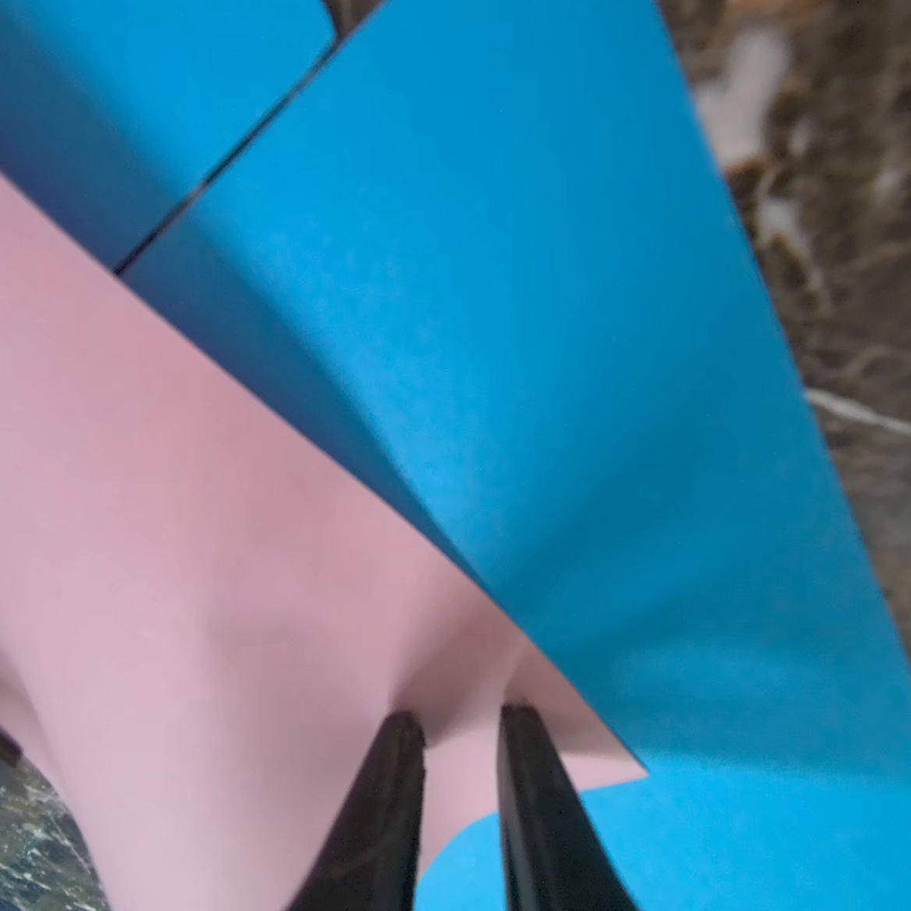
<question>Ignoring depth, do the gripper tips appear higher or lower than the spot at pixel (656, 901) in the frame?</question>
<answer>Higher</answer>
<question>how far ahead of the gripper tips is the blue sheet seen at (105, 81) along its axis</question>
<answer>~0.7 centimeters</answer>
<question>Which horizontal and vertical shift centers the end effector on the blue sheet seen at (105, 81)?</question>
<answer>Left by 4.0 centimeters, up by 9.5 centimeters</answer>
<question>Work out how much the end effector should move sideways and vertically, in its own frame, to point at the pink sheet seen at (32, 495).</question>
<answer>Left by 6.9 centimeters, up by 4.3 centimeters</answer>
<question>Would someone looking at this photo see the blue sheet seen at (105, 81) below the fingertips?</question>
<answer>No</answer>
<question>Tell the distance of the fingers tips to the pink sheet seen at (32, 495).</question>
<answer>~8.1 centimeters</answer>
